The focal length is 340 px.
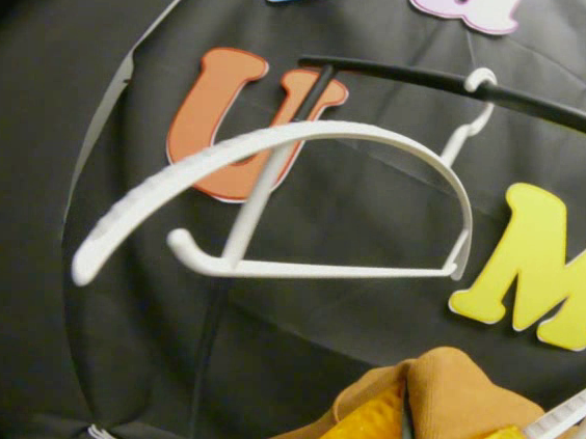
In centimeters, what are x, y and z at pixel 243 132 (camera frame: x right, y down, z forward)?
(-9.5, -16.8, 56.1)

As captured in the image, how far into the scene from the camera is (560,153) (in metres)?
0.429

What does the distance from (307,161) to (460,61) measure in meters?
0.331

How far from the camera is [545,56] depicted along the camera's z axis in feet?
1.373

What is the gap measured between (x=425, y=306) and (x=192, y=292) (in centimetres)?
43.6

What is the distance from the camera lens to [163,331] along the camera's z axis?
0.659m

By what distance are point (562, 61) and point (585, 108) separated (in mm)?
118

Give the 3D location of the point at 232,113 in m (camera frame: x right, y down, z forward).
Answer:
(-0.121, -0.206, 0.561)

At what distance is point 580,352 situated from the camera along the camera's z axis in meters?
0.428

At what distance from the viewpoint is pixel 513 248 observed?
1.488 ft

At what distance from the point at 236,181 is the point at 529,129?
514 mm

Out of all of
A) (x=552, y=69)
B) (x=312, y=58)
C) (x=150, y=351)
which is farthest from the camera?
(x=150, y=351)

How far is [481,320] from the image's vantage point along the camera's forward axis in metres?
0.480

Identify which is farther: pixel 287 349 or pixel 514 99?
pixel 287 349

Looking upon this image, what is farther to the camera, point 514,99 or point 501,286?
point 501,286

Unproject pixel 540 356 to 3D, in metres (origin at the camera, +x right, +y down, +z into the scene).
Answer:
(0.452, 0.308, 0.454)

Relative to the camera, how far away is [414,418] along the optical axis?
8.9 cm

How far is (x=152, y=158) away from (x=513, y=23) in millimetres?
736

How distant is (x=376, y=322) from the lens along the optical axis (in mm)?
527

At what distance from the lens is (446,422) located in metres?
0.079

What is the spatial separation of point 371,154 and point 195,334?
1.711 ft

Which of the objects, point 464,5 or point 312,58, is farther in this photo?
point 464,5

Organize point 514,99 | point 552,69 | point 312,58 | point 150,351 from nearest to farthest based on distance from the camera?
point 514,99, point 312,58, point 552,69, point 150,351
